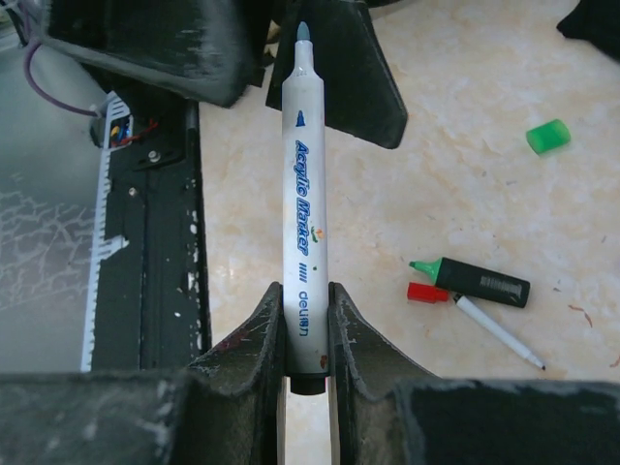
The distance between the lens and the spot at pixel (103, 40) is 12.8 centimetres.
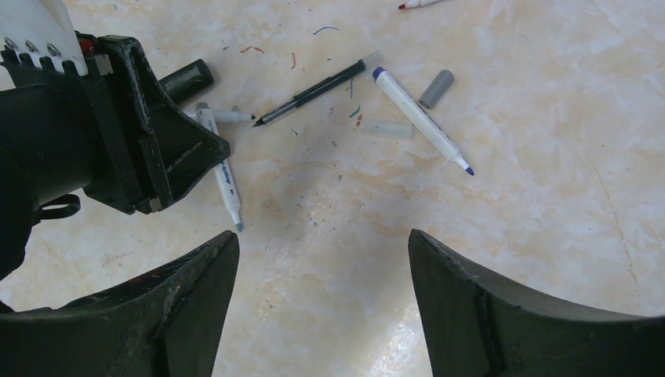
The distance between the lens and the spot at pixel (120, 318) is 6.4 centimetres.
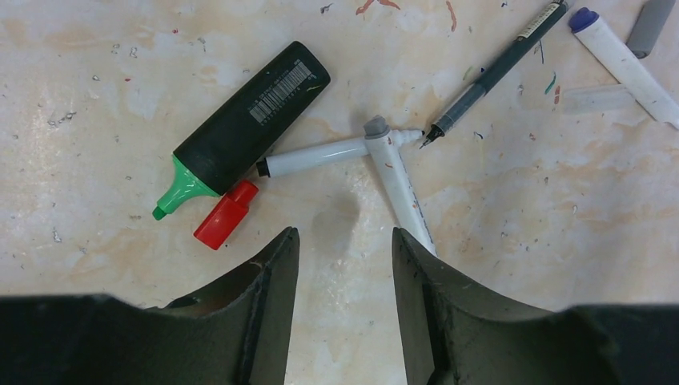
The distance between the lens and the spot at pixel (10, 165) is 14.3 centimetres.
